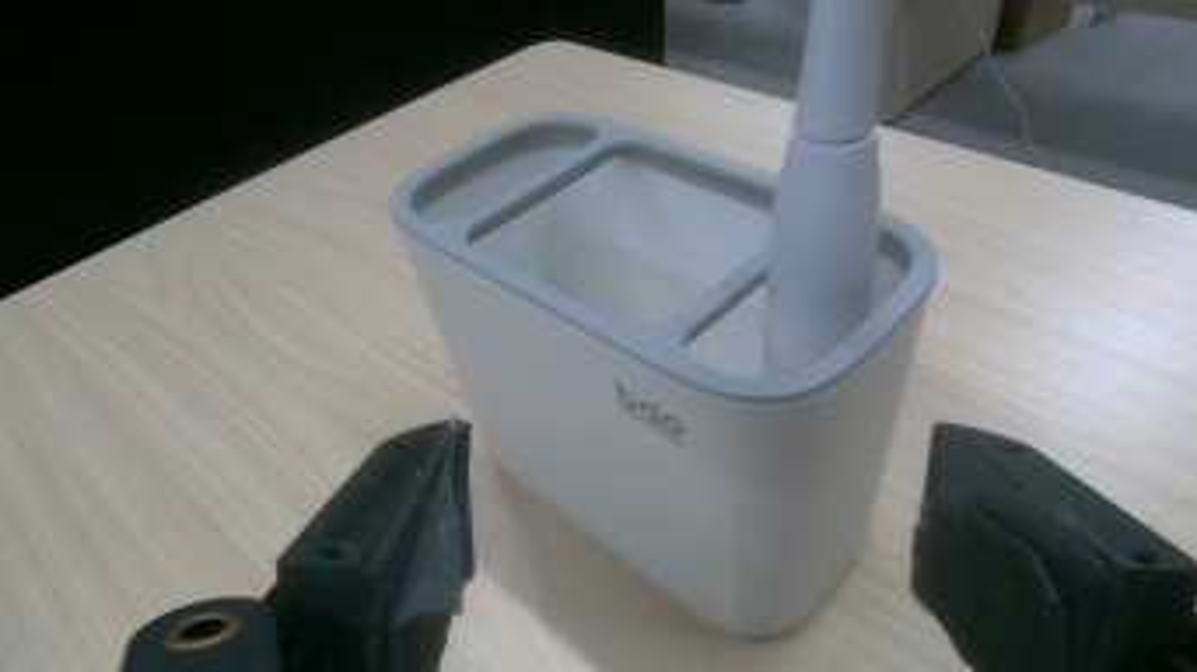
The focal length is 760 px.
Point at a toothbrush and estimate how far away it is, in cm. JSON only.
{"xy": [824, 211], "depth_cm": 15.4}
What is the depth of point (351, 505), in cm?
7.7
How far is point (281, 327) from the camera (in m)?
0.38
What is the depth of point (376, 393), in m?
0.34
